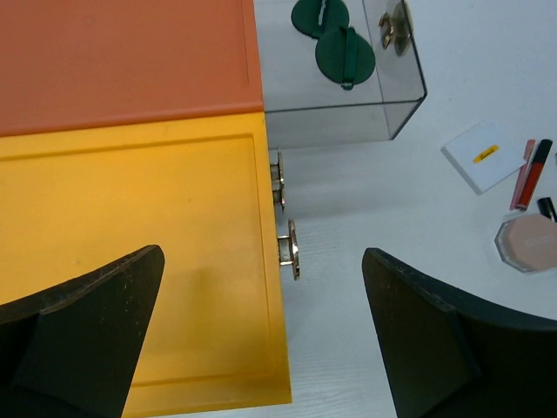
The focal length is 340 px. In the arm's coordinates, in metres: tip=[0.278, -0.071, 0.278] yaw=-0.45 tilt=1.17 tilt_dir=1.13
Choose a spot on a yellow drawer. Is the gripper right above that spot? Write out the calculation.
Yellow drawer: at (90, 196)
Where the gripper would land: (265, 264)
Gap right in the image ≈ -0.104 m
Gap up in the image ≈ 0.039 m
Image right, in the arm's axes = (cos(yaw), sin(yaw)) = (cos(-0.45), sin(-0.45)) = (0.900, -0.435)
Image up, in the arm's axes = (-sin(yaw), cos(yaw)) = (0.435, 0.900)
Move = gap right × image right + gap up × image up = -0.104 × (0.900, -0.435) + 0.039 × (0.435, 0.900) = (-0.077, 0.080) m
Target = tip + move = (0.278, -0.071) + (-0.077, 0.080) = (0.201, 0.009) m
Length of the move = √((-0.077)² + 0.080²) = 0.111 m
Lined up (within 0.02 m)? 0.111 ≥ 0.02, so no
